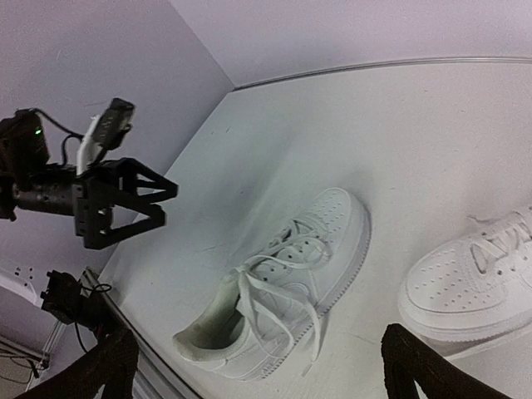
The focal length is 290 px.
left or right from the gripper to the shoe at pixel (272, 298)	Right.
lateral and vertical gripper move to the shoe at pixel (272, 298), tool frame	Right 1.0 centimeters; down 12.3 centimeters.
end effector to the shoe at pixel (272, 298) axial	14.0 centimeters.
